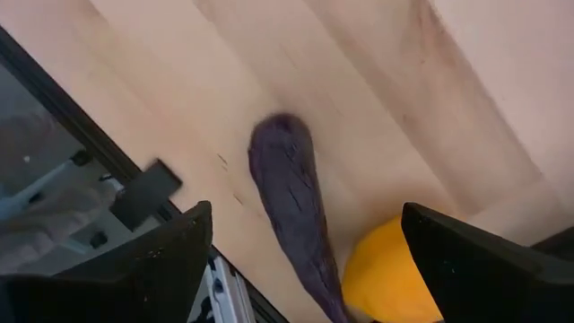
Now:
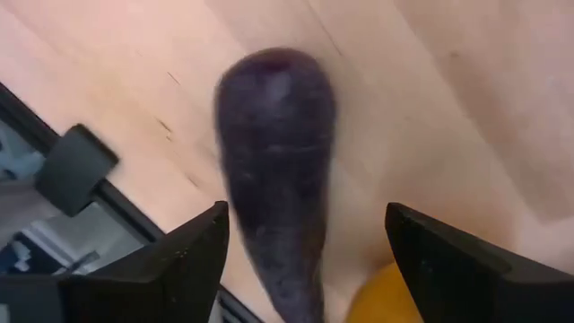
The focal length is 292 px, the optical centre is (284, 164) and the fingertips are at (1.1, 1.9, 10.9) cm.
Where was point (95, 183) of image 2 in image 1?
[160, 202]
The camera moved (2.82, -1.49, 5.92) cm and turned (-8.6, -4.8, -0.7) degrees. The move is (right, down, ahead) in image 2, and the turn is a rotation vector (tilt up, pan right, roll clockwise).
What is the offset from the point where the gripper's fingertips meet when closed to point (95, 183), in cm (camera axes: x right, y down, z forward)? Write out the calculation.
Same point in image 1: (160, 202)
Lens distortion: small
Corrected for the turn = (160, 202) rotated by (8.6, 4.8, 0.7) degrees = (189, 156)
Disparity in x = 189 - 95 = 94 px
Pixels from centre = 189 - 284 = -95 px
Depth = (focal length * move right - pixels from centre * move ahead) / disparity = (292 * 2.82 - (-95) * 5.92) / 94 = (823.44 - (-562.4)) / 94 = 1385.84 / 94 = 14.7 cm
Right of the camera = (x - centre x) * depth / focal length = (95 - 284) * 14.7 / 292 = -9.5 cm
Down from the camera = (y - centre y) * depth / focal length = (183 - 164) * 14.7 / 292 = 1.0 cm
From the fingertips = (right, down, depth) - fingertips = (-9.5, 1.0, 14.7) - (1.1, 1.9, 10.9) = (-10.6, -0.9, 3.8) cm
Is that point where the fingertips would close? no
